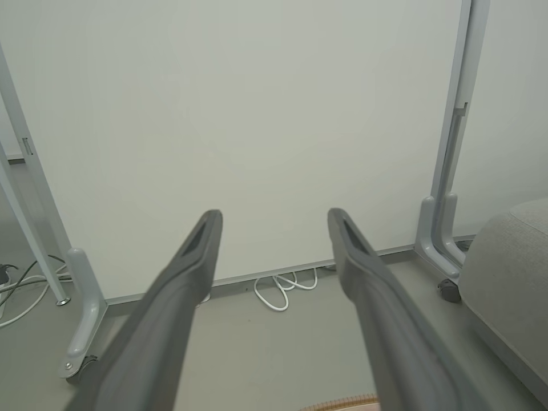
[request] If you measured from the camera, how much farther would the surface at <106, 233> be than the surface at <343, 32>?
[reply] roughly 3.7 in
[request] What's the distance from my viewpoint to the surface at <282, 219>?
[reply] roughly 29.2 in
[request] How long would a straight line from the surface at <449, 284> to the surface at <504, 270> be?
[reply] roughly 11.5 in
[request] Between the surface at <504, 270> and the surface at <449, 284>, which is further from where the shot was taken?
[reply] the surface at <449, 284>
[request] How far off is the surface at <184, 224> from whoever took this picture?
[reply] roughly 27.3 in
